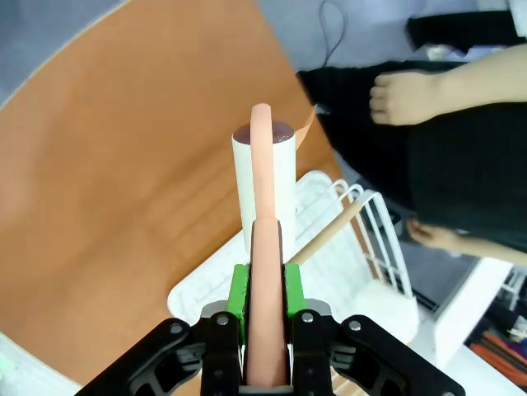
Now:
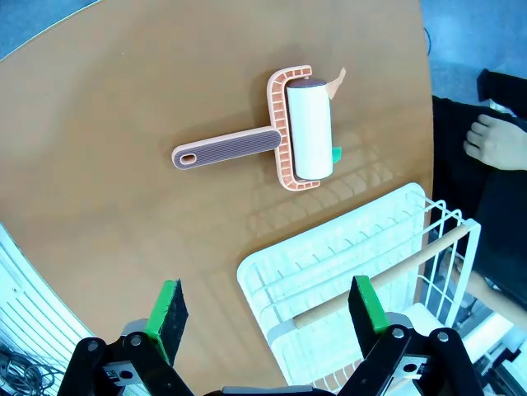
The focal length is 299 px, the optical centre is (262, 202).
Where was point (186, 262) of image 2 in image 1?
[124, 306]
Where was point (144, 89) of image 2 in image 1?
[35, 183]
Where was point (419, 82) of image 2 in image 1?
[280, 75]
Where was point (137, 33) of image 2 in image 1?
[14, 142]
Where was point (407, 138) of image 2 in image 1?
hidden
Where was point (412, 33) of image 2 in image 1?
[254, 31]
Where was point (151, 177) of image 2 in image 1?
[67, 248]
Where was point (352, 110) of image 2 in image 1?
[214, 131]
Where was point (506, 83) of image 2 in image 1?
[433, 25]
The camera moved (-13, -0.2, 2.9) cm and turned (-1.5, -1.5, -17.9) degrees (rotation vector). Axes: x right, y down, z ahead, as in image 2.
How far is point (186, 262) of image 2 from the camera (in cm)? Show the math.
Match in image 1: (124, 306)
Lens distortion: too large to triangulate
Estimated depth ≈ 36.8 cm
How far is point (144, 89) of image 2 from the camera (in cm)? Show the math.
Match in image 1: (35, 183)
Lens distortion: too large to triangulate
Estimated depth ≈ 26.4 cm
